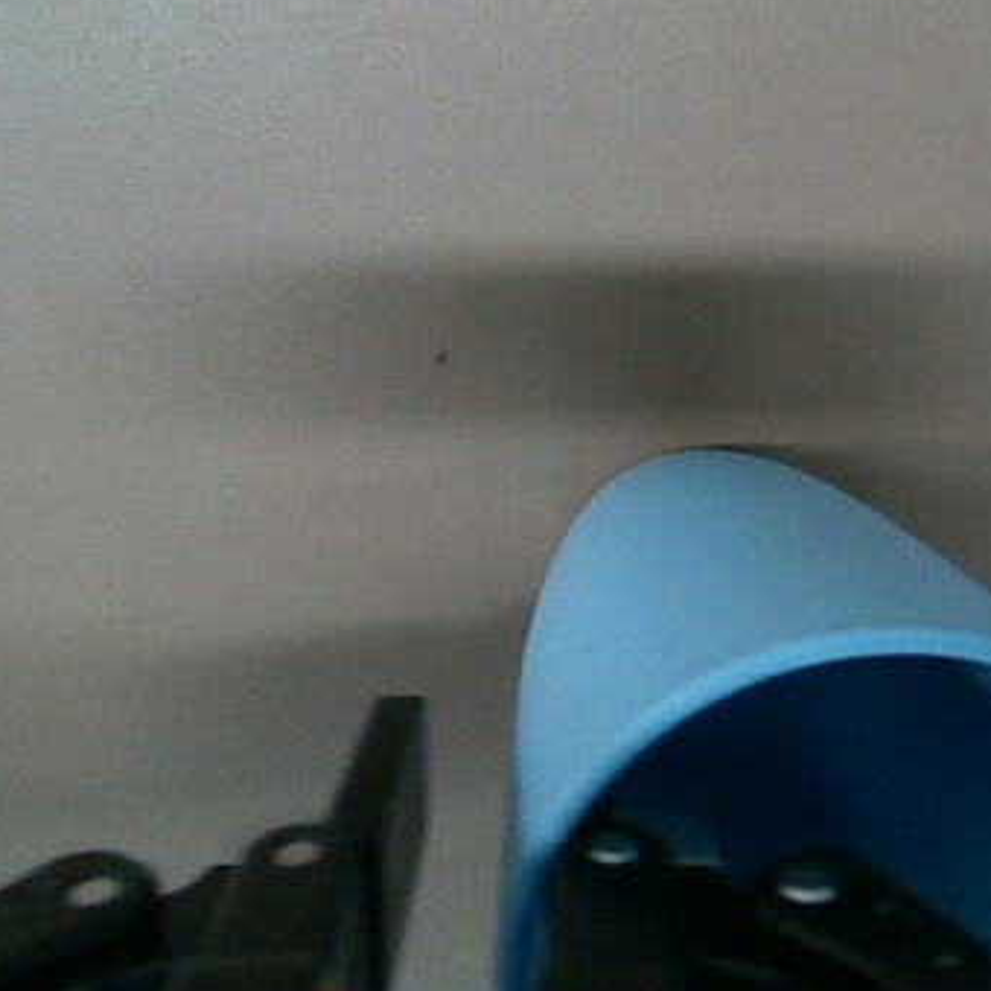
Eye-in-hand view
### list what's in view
A blue cup-like object, black gripper fingers, and a plain greyish surface with shadows and a tiny dark speck.

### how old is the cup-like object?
Can't tell its age from the photo.

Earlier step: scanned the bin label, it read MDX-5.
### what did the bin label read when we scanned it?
The bin label read MDX-5.

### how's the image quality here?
Dim, grainy and a bit soft.

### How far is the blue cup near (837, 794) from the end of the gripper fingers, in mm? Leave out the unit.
72

